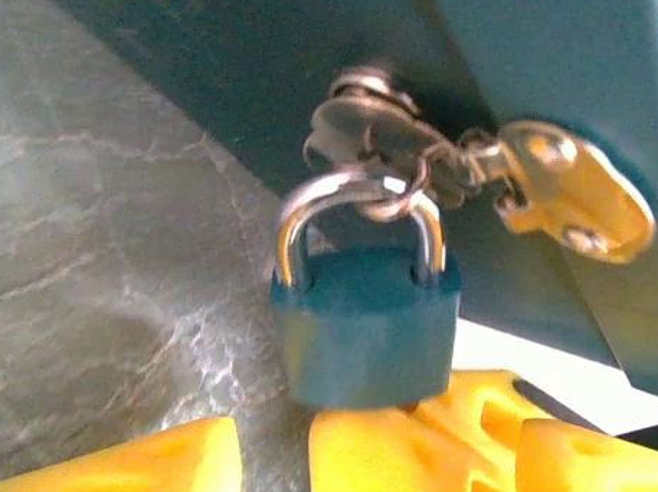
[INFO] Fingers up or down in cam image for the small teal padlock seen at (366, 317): up
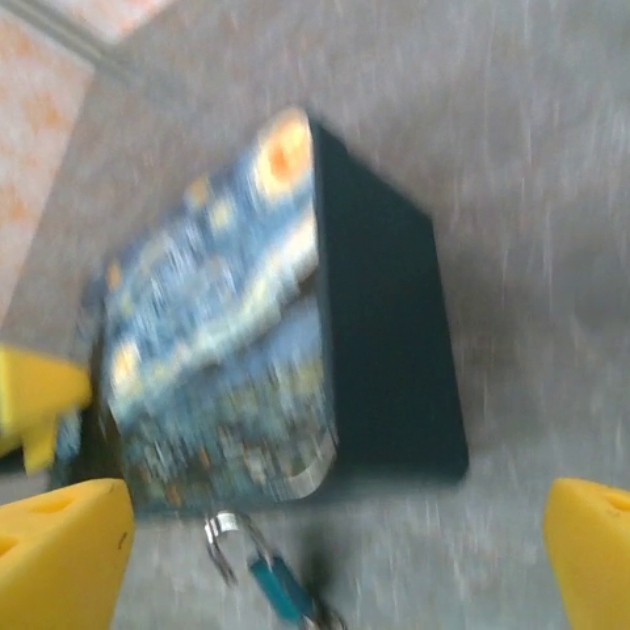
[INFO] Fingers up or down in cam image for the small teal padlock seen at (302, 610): down
